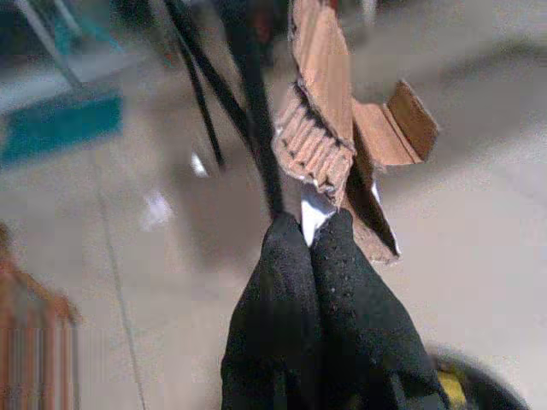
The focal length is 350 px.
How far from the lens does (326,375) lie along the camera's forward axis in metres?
0.062

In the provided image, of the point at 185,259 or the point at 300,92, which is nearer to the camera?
the point at 300,92

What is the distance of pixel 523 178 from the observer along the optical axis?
93.4 cm

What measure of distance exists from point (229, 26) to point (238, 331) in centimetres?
29.1

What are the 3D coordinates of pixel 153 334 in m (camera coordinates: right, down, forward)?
(-0.281, 0.301, 0.798)

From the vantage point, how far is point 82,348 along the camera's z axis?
801 mm

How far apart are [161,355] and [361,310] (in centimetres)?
81.7

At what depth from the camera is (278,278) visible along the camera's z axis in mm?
66

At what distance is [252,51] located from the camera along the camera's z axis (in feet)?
1.058

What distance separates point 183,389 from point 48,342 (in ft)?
1.163

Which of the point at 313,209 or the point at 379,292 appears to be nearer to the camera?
the point at 379,292

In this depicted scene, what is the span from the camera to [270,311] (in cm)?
6.1

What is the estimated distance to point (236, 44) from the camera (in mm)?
312

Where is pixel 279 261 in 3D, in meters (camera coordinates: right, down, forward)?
(0.001, 0.012, 0.069)

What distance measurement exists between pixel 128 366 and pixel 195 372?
0.152 metres

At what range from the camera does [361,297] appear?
6.2cm

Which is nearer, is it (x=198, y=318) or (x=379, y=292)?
(x=379, y=292)

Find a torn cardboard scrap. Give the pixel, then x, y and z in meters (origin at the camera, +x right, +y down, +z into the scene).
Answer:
[338, 145], at (0.019, -0.018, 0.105)
